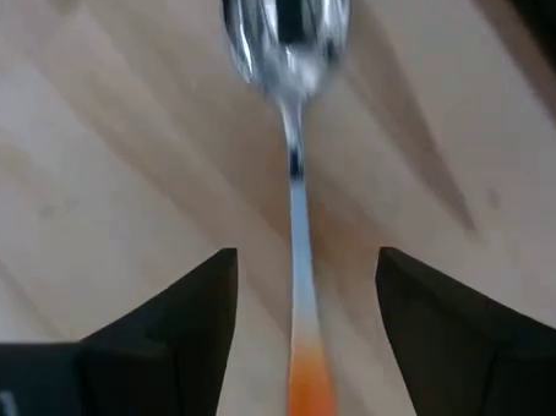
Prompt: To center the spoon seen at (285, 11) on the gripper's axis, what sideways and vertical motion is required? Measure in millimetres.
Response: left by 7mm, up by 65mm

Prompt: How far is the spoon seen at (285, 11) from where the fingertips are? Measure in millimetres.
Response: 68mm

